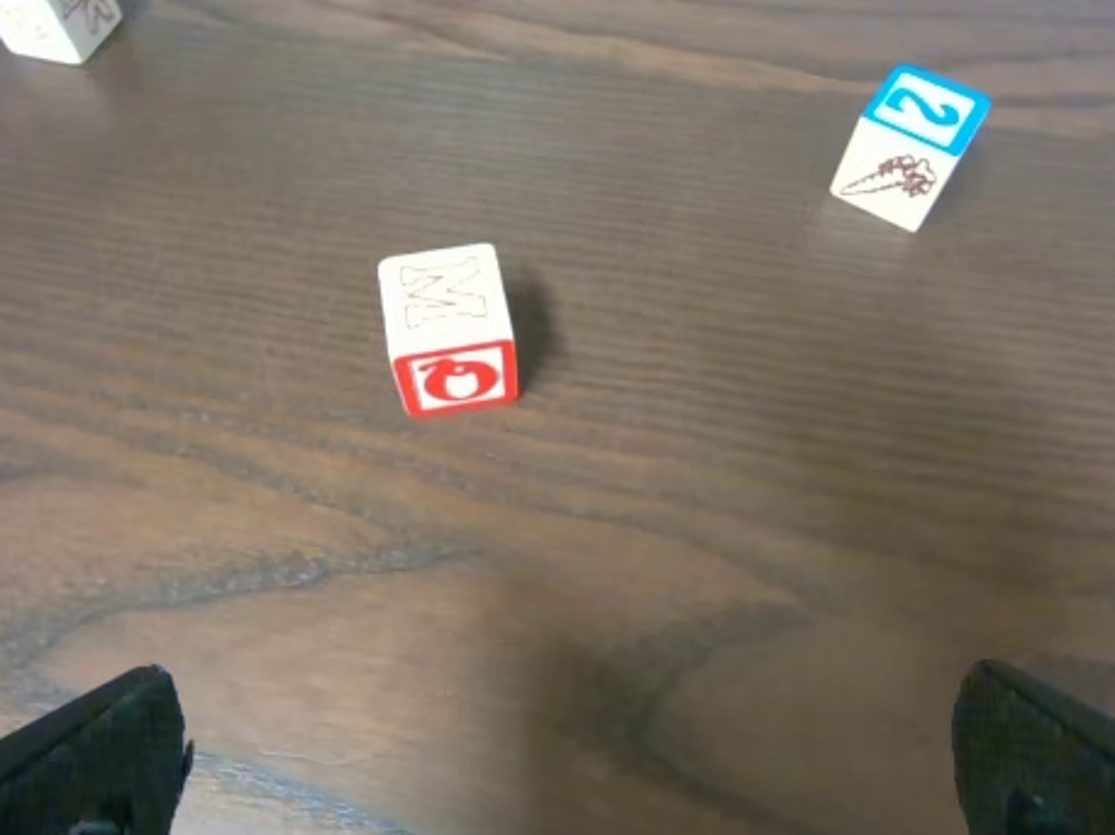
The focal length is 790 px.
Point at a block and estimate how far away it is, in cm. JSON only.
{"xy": [923, 118], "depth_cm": 22.2}
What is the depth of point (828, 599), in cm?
18.9
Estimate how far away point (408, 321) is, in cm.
19.0
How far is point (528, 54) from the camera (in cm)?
28.1
